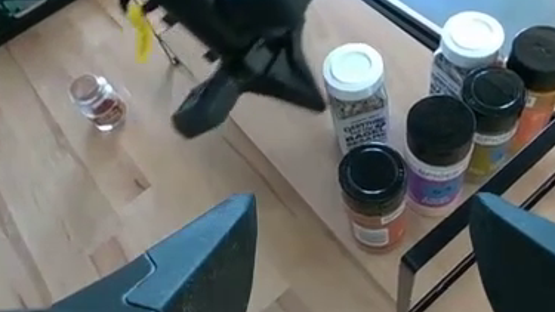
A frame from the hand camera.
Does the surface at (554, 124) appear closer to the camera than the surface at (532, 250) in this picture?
No
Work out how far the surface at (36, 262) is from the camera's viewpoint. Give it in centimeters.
50.2 cm
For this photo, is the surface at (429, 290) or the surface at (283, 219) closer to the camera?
The surface at (429, 290)
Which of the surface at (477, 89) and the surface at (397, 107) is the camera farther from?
The surface at (397, 107)
